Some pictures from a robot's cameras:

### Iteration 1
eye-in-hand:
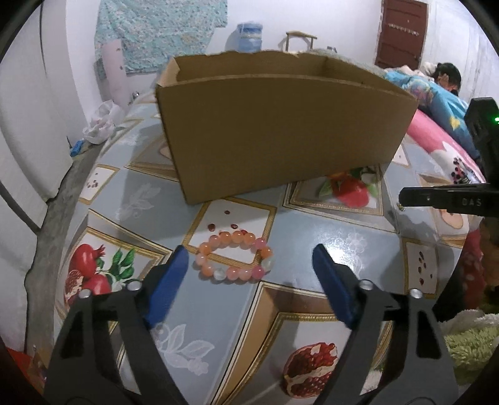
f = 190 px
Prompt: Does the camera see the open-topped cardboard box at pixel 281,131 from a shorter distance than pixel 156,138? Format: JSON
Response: {"result": true}


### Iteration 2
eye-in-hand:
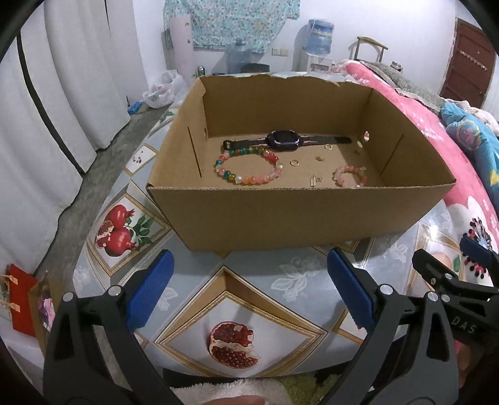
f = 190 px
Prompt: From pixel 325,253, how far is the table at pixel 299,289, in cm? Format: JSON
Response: {"result_cm": 5.3}


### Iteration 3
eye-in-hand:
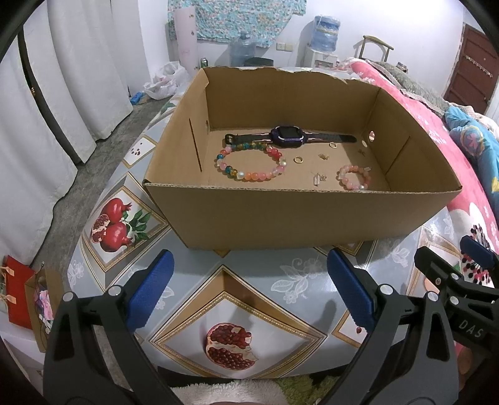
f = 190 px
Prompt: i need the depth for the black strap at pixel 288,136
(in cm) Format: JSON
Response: {"result_cm": 28.0}

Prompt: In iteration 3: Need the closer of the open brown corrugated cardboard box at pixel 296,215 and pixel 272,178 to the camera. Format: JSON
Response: {"result": "open brown corrugated cardboard box at pixel 296,215"}

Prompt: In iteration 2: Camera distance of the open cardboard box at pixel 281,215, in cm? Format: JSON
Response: {"result_cm": 13.8}

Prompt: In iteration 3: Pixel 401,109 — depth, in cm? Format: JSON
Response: {"result_cm": 20.1}

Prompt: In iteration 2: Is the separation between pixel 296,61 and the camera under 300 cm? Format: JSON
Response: {"result": true}

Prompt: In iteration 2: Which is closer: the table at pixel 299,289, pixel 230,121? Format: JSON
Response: {"result": "table at pixel 299,289"}

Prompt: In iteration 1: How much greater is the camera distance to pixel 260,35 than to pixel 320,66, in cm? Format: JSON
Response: {"result_cm": 107.3}

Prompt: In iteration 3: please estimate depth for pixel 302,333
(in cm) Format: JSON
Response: {"result_cm": 14.8}

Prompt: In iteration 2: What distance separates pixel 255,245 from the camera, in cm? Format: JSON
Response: {"result_cm": 18.6}

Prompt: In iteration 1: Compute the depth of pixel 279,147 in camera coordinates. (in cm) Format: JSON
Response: {"result_cm": 15.5}

